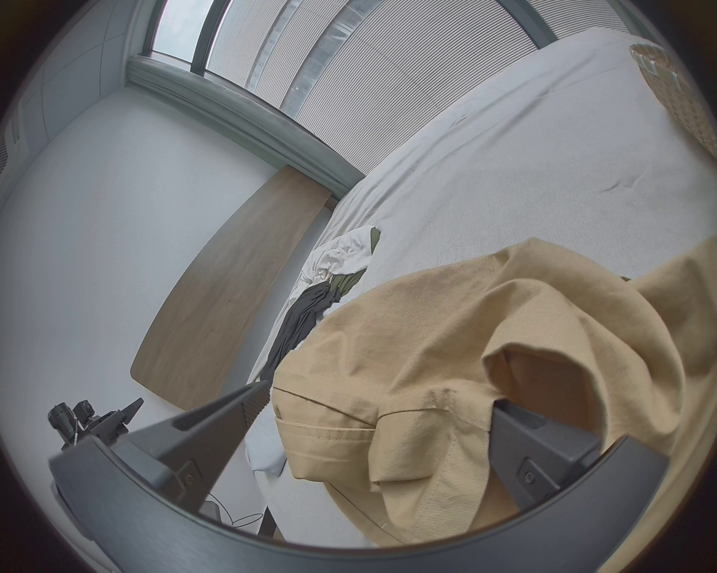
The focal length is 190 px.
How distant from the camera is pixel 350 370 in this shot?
0.517ft

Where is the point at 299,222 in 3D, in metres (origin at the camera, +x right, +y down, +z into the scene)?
(-0.344, -0.379, 1.091)

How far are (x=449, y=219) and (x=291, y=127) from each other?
1.234 metres

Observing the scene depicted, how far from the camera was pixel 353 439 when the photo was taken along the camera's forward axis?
0.104 metres

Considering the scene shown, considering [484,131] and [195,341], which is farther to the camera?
[195,341]

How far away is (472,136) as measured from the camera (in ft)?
1.030

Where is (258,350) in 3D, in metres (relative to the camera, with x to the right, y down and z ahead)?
(-0.456, 0.293, 0.809)

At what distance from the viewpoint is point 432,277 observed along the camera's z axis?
6.51 inches

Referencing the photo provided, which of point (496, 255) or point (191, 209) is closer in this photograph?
point (496, 255)

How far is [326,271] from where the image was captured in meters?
0.516

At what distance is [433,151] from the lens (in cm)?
44.3

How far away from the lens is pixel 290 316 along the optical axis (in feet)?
1.643

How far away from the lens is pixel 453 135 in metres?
0.395

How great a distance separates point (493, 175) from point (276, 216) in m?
1.067

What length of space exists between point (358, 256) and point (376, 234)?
0.066 m

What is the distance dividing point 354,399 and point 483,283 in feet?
0.419

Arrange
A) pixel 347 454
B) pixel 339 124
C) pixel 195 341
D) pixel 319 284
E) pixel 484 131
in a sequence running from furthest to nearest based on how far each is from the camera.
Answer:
1. pixel 339 124
2. pixel 195 341
3. pixel 319 284
4. pixel 484 131
5. pixel 347 454

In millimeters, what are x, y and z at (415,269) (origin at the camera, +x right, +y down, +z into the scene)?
(82, -25, 267)

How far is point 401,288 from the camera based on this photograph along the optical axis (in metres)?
0.179

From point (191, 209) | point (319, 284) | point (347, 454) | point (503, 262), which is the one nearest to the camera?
point (347, 454)

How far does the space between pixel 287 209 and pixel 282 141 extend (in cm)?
46.1

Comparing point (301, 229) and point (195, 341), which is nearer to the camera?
point (195, 341)

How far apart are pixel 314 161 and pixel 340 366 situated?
1308 mm
